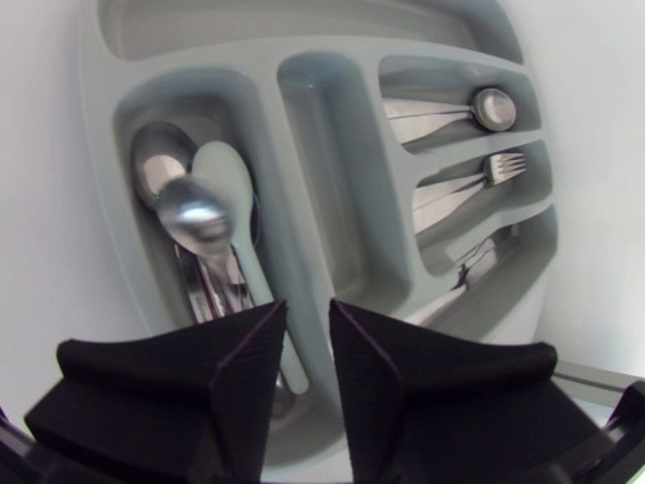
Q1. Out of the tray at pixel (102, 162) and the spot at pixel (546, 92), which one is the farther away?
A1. the spot at pixel (546, 92)

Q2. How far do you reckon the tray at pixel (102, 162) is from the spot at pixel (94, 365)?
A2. 3.1 inches

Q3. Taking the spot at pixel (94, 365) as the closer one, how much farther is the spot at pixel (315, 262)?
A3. 3.4 inches

